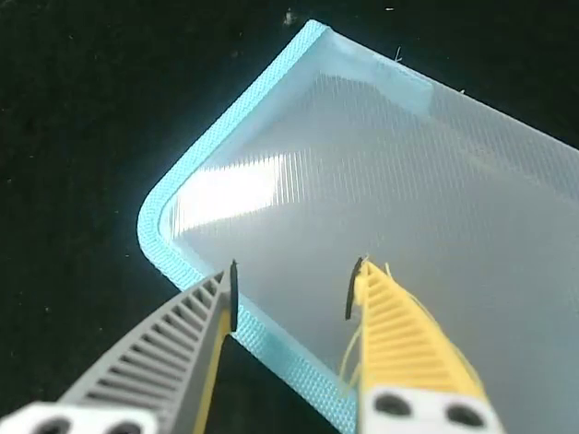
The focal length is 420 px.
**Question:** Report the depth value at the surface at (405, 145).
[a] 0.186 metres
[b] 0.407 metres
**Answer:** [a] 0.186 metres

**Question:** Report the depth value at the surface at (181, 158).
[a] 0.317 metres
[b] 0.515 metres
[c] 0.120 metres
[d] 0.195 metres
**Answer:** [d] 0.195 metres

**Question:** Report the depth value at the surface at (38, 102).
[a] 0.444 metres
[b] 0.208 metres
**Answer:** [b] 0.208 metres

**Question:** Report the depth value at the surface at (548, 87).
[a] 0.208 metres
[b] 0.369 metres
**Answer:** [a] 0.208 metres

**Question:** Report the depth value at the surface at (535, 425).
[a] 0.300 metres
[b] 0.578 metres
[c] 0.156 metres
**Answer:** [c] 0.156 metres

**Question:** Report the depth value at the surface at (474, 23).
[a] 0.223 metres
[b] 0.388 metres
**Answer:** [a] 0.223 metres

